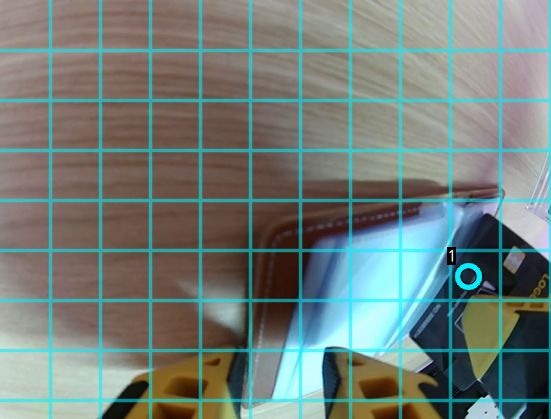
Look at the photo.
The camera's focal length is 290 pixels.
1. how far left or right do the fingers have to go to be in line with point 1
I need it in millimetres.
Looks like 98 millimeters right.
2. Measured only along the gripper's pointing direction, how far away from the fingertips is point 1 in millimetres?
Something like 37 millimeters.
